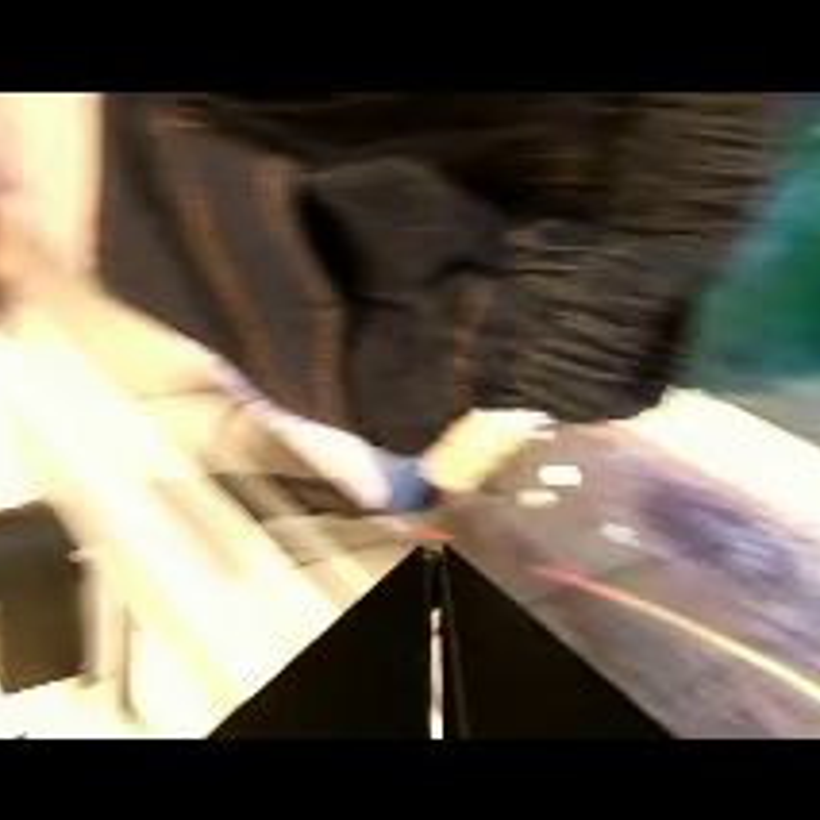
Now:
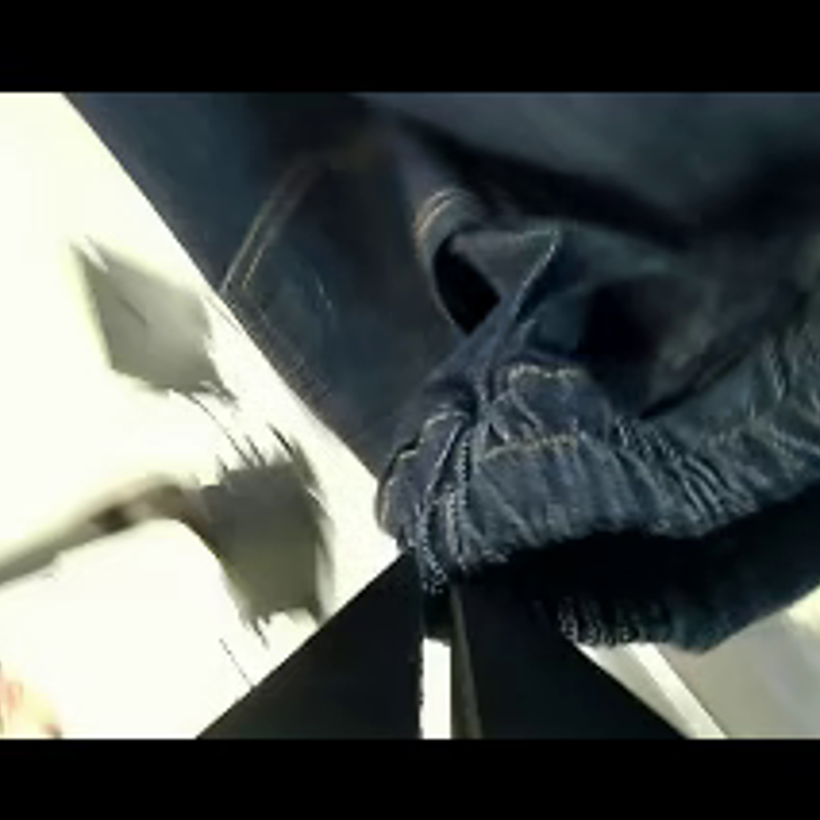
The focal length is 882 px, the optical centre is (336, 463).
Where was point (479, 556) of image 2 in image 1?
moved
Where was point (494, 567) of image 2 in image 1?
moved
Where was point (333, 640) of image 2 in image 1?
on the gripper
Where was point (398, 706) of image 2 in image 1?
on the gripper
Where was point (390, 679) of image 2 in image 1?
on the gripper
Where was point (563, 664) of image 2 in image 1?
on the gripper
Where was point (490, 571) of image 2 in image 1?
moved
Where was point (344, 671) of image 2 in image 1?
on the gripper
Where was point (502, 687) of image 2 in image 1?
on the gripper
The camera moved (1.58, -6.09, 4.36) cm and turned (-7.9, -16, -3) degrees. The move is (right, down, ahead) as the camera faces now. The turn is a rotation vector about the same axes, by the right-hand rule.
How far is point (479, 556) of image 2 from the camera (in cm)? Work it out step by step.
Same point in image 1: it moved, so can't triangulate
Depth by eye ≈ 14.4 cm
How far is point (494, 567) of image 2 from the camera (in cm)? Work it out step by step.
Same point in image 1: it moved, so can't triangulate
Depth by eye ≈ 14.5 cm
